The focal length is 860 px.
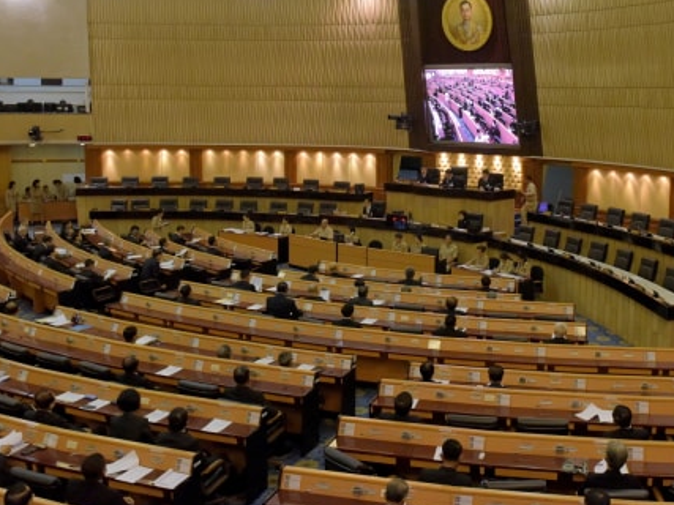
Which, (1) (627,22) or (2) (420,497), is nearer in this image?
(2) (420,497)

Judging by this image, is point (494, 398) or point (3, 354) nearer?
point (494, 398)

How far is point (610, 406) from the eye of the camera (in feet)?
27.2

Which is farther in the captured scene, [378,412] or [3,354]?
[3,354]

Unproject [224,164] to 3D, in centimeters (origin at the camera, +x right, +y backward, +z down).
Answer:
(-359, -2751, -281)

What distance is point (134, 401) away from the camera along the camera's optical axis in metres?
7.70

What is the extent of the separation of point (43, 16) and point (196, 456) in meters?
21.7

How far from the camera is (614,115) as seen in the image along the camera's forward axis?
1951 cm

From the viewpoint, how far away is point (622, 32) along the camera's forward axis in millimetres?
18724

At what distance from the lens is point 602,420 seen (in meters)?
8.05

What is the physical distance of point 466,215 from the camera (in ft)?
62.4

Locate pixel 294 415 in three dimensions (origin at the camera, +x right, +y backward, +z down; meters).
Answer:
(-0.46, -9.23, 1.75)

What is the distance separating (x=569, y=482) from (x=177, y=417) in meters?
3.29

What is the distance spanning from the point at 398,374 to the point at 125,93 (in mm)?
17999

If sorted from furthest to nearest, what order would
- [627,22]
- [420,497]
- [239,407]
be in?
[627,22]
[239,407]
[420,497]

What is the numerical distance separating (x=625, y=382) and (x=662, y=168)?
34.7ft

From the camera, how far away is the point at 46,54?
1007 inches

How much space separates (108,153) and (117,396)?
780 inches

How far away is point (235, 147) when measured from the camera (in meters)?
26.9

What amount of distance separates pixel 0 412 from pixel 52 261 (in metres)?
8.15

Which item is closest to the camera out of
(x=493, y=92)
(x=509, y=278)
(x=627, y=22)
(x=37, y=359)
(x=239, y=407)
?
(x=239, y=407)

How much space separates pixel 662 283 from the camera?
1540cm

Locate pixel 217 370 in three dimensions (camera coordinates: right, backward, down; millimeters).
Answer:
(-1343, -9644, 1317)
